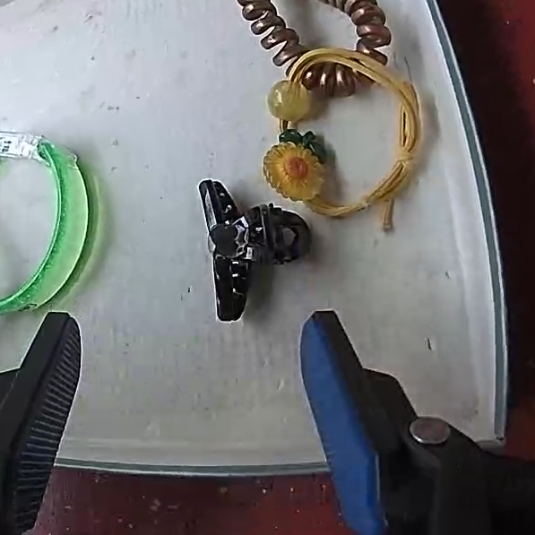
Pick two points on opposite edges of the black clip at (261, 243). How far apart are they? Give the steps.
Actual size ≈ 3.0 cm
Opposite edges: (211, 251), (310, 237)
Size in the image = √((310 − 211)² + (251 − 237)²) = 100 px
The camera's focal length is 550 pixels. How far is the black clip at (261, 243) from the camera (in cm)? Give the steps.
Depth = focal length × actual size ÷ size in the image = 550 × 3.0 ÷ 100 = 16.5 cm
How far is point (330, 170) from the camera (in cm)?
17.0
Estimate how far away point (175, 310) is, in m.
0.178
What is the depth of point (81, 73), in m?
0.224
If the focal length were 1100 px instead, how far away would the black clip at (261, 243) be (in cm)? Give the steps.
Depth = focal length × actual size ÷ size in the image = 1100 × 3.0 ÷ 100 = 33.0 cm
